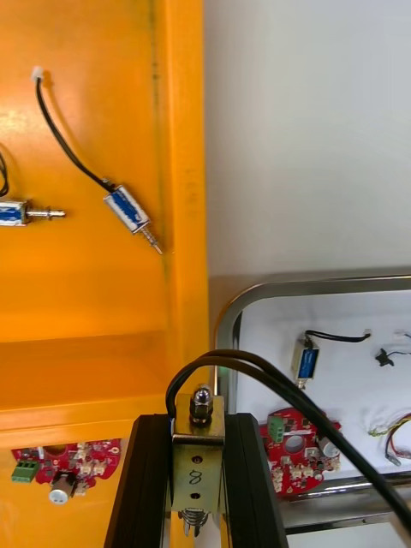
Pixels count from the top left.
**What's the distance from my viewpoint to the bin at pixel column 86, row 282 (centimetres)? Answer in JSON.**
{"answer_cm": 23.7}

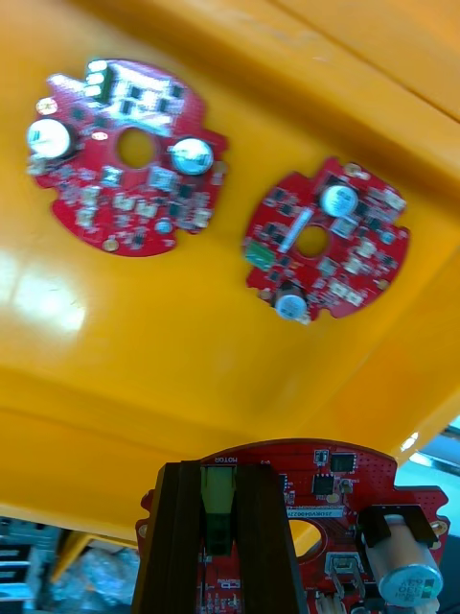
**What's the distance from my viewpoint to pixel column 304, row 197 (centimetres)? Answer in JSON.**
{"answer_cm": 20.0}

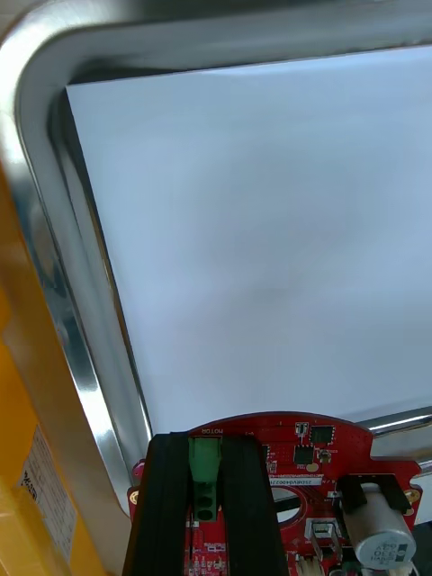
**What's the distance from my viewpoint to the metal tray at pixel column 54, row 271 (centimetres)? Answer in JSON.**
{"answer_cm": 13.5}

